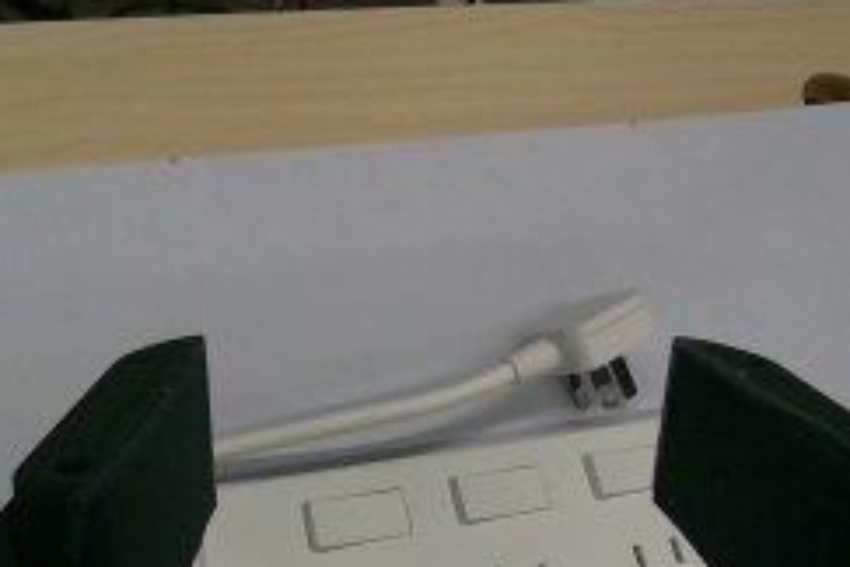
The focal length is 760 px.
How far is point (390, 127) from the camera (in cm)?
33.4
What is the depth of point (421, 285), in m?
0.281
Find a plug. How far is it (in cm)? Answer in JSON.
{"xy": [592, 327], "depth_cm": 24.4}
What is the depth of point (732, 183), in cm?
33.0
